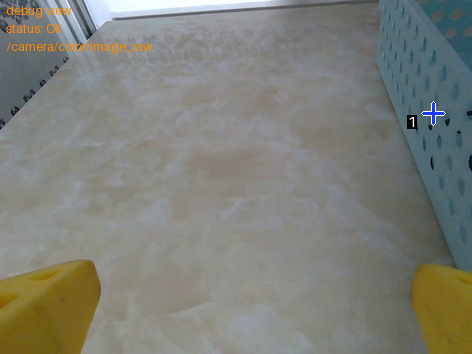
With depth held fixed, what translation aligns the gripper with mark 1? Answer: 9.1 cm to the right and 2.5 cm up.
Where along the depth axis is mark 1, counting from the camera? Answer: 15.9 cm.
